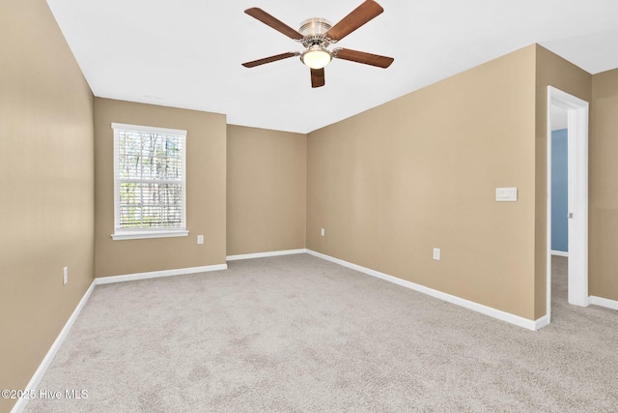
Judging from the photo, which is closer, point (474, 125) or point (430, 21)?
point (430, 21)

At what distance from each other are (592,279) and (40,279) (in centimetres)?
481

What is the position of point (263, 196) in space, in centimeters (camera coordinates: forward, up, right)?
(571, 18, -87)

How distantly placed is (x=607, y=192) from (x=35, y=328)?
4.87m

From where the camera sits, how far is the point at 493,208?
9.37 ft

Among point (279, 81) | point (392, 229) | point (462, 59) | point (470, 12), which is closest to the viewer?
point (470, 12)

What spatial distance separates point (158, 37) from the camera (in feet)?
8.13

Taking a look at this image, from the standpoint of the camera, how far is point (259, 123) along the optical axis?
531 centimetres

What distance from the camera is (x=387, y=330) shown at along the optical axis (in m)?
2.57

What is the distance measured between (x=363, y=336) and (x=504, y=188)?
1841mm

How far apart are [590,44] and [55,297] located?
4.68m

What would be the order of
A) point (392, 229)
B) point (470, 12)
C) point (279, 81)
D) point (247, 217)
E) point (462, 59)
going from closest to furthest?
1. point (470, 12)
2. point (462, 59)
3. point (279, 81)
4. point (392, 229)
5. point (247, 217)

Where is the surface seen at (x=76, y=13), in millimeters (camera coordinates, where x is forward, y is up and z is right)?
(2172, 1389, -1670)

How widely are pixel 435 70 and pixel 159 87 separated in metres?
3.11

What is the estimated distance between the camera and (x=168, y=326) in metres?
2.64

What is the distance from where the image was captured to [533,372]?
1.94 meters

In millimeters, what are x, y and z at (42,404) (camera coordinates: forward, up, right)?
(1634, -1071, -1444)

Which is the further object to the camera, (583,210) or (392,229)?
(392,229)

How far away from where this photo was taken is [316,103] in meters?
4.20

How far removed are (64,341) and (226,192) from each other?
3.22m

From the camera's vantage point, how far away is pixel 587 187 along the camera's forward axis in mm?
3064

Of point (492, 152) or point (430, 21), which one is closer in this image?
point (430, 21)

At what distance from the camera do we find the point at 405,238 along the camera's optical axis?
152 inches
